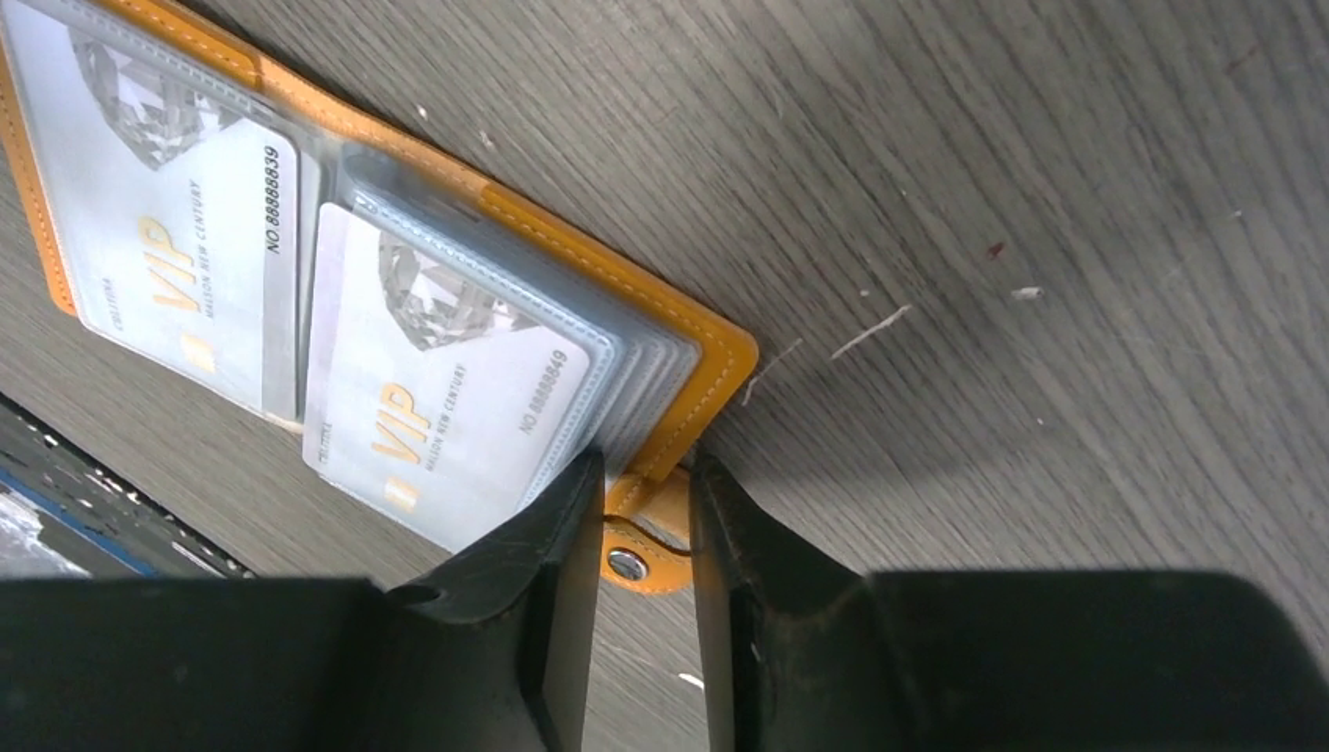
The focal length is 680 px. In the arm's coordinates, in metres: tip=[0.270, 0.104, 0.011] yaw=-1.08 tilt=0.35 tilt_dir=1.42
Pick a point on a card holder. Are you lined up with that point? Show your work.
Card holder: pixel (265, 110)
Where the gripper would land: (642, 466)
Offset right in the image ≈ -0.066 m
Offset up in the image ≈ 0.072 m
Image right, in the arm's axes = (cos(yaw), sin(yaw)) = (cos(-1.08), sin(-1.08)) = (0.471, -0.882)
Image up, in the arm's axes = (-sin(yaw), cos(yaw)) = (0.882, 0.471)
Move = offset right * image right + offset up * image up = -0.066 * (0.471, -0.882) + 0.072 * (0.882, 0.471) = (0.032, 0.092) m
New position = tip + move = (0.270, 0.104) + (0.032, 0.092) = (0.302, 0.196) m
Distance to move = sqrt(0.032^2 + 0.092^2) = 0.097 m
Lined up (within 0.02 m)? 0.097 >= 0.02, so no
